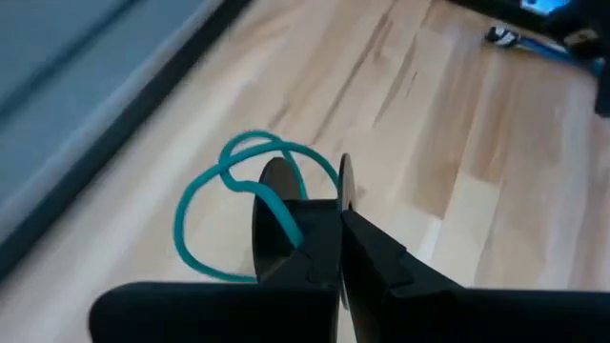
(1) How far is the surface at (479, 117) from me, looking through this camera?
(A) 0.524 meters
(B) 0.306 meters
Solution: B
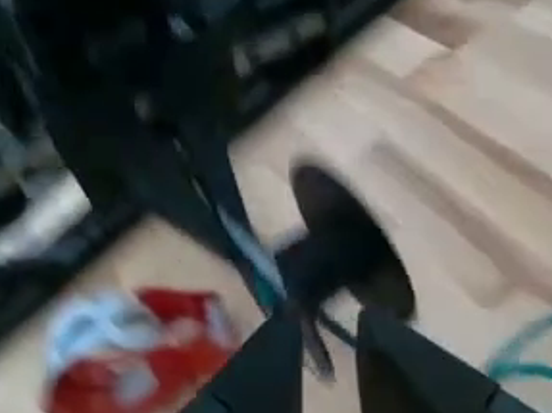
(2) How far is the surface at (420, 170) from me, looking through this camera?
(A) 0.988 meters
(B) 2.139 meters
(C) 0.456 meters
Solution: C
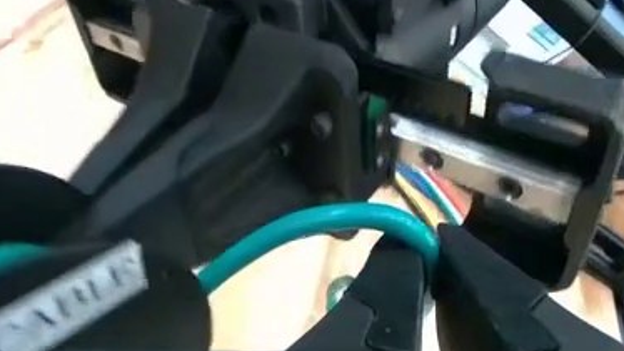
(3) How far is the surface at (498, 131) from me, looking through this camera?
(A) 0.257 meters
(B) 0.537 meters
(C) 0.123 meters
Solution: C
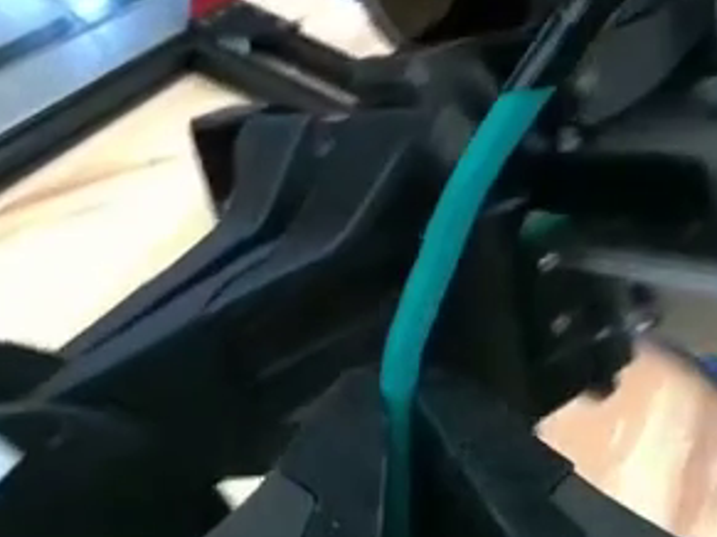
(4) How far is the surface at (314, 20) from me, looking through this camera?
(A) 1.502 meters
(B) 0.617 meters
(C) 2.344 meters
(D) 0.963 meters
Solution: B
